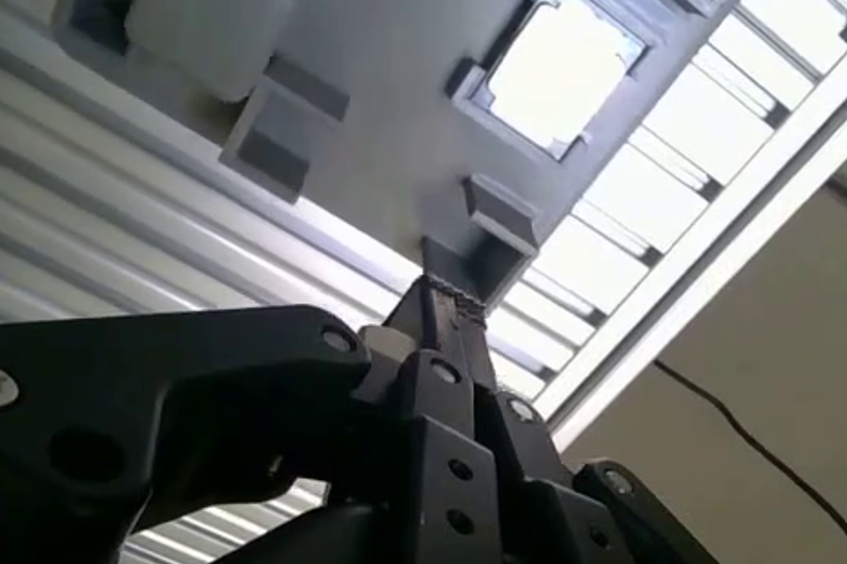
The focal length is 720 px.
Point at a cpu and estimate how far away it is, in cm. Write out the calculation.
Pixel: (561, 75)
Edges: (514, 37), (608, 99)
Span in the image = √((608 − 514)² + (99 − 37)²) = 113 px
True span ≈ 4.4 cm
Depth = focal length × true span / span in the image = 720 × 4.4 / 113 = 28.0 cm
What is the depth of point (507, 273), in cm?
29.8
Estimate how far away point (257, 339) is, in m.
0.099
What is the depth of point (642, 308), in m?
0.358
